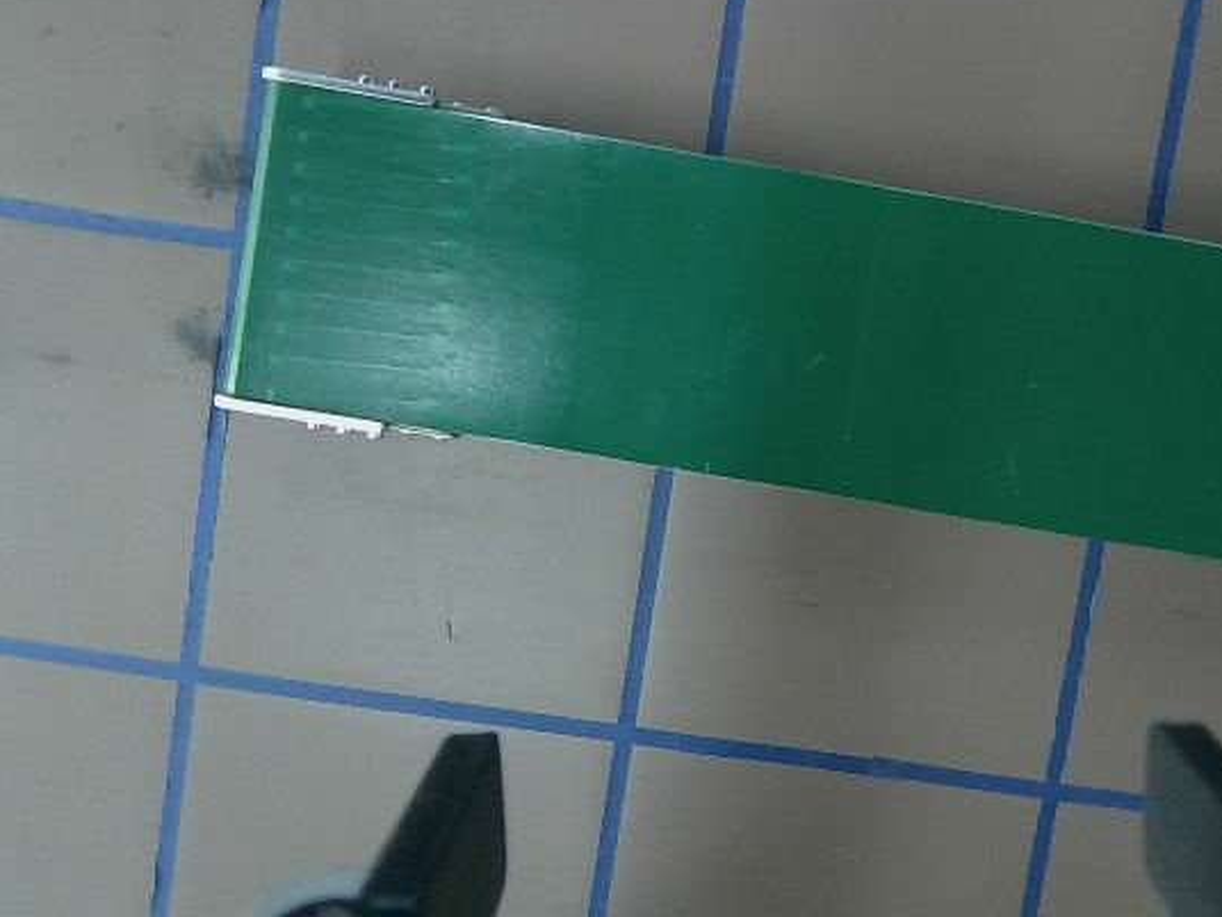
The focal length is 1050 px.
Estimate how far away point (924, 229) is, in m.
0.50
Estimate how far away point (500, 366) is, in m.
0.50
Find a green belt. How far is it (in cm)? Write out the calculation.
Position in the image: (457, 272)
Endpoints: (837, 494), (886, 190)
Size in pixels = sqrt((886 - 837)^2 + (494 - 190)^2) = 308 px
Actual size: about 14.7 cm
Distance = focal length * actual size / size in pixels = 1050 * 14.7 / 308 = 50.1 cm
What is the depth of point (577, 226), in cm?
49.9
